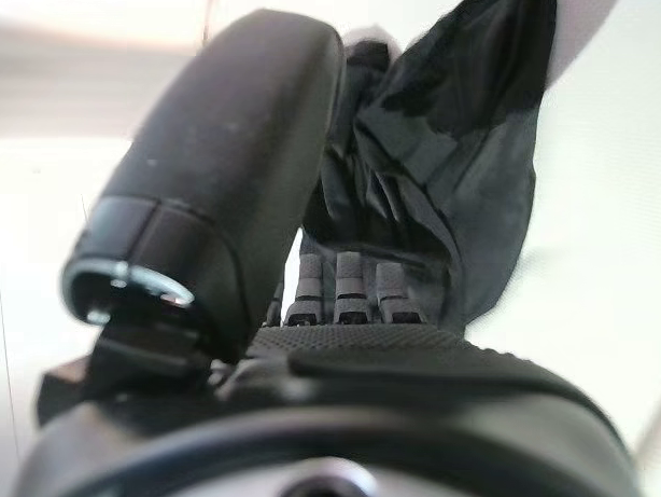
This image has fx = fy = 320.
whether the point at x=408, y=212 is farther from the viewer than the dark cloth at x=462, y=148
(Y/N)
Y
